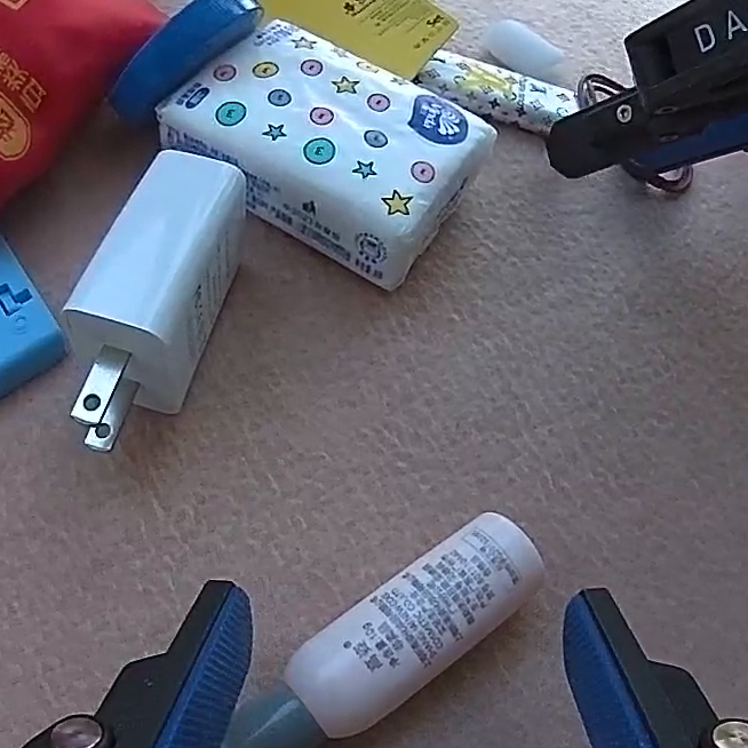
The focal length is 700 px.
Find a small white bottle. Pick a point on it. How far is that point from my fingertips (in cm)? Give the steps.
Where the fingertips would meet: at (406, 594), depth ≈ 13.1 cm
Small white bottle: at (400, 635), depth ≈ 12.5 cm
Forward = object depth - fingertip depth = 12.5 - 13.1 = -0.6 cm
Right of the fingertips ≈ -0.1 cm
Down from the fingertips ≈ 0.6 cm
Distance = √(forward² + right² + down²) = √((-0.6)² + (-0.1)² + 0.6²) = 0.9 cm
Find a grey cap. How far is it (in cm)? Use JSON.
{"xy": [273, 729], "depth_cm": 11.9}
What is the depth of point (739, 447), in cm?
18.5
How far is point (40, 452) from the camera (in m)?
0.142
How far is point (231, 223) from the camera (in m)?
0.148
